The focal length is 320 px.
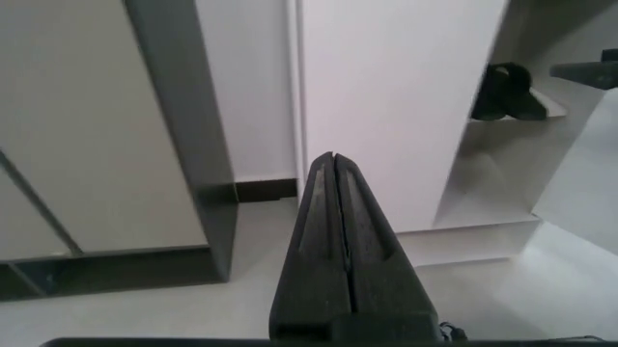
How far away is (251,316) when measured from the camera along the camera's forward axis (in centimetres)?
57.3

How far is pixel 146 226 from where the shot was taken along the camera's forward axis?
0.502 meters

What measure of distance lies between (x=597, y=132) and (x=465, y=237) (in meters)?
0.277

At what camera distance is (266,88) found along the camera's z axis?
25.10 inches

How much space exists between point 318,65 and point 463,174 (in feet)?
1.475

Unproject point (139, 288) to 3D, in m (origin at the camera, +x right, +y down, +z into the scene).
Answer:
(-0.324, 0.210, 0.602)

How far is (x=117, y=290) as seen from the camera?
0.601m

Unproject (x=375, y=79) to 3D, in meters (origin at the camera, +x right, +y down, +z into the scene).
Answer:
(0.081, -0.121, 0.383)

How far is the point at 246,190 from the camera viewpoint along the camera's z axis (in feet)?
2.569

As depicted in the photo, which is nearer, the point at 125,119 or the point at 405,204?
the point at 125,119

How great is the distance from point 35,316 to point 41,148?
379 millimetres

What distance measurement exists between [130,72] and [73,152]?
0.477 feet

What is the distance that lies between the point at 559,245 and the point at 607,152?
29.9 cm

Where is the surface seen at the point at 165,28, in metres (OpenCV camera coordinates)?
(-0.177, -0.187, 0.387)

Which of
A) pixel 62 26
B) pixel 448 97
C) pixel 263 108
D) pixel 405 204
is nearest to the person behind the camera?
pixel 62 26

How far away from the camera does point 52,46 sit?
32.8cm

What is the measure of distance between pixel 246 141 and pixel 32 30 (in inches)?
16.55

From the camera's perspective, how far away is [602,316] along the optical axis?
57.2 centimetres

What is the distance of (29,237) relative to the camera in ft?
1.608

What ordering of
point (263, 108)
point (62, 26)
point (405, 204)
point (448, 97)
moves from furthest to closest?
point (263, 108) > point (405, 204) > point (448, 97) > point (62, 26)

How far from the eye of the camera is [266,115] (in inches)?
26.48

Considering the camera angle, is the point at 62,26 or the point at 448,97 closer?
the point at 62,26

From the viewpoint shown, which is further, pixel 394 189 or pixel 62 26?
pixel 394 189
